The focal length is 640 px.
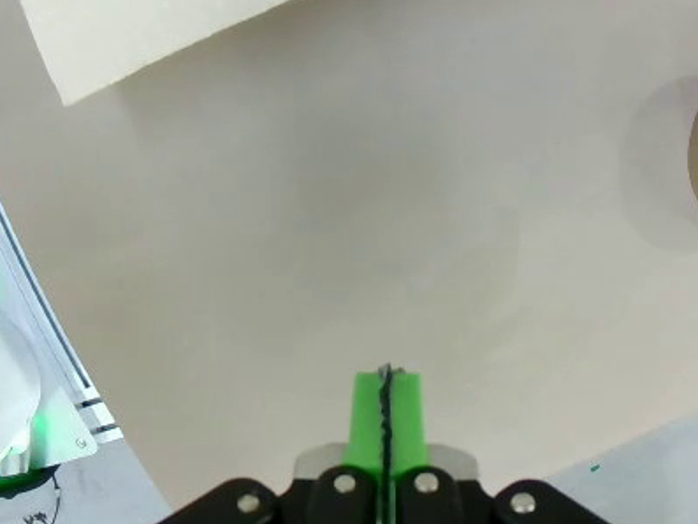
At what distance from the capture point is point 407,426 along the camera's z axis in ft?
0.409

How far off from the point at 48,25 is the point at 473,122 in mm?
224

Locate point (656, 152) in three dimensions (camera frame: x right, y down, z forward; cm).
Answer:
(18.6, -6.5, 34.4)

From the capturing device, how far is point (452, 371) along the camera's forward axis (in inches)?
15.09

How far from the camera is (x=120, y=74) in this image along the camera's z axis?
0.224 metres

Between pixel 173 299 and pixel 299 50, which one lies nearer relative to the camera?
pixel 299 50

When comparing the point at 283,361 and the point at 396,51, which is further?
the point at 283,361

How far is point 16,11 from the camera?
305mm

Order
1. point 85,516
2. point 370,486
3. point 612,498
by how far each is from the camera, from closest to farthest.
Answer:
point 370,486
point 85,516
point 612,498

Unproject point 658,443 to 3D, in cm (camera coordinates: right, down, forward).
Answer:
(82.3, 49.3, 149.2)

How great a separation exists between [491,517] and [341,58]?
0.271 meters

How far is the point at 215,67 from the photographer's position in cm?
32.2

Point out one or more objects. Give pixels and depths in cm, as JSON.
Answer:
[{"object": "bare table", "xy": [403, 222], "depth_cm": 35.3}]

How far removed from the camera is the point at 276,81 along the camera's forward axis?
12.83 inches

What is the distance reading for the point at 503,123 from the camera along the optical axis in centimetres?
33.7

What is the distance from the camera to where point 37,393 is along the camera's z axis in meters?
0.519

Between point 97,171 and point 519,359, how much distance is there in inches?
10.97

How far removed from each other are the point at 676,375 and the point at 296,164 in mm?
294
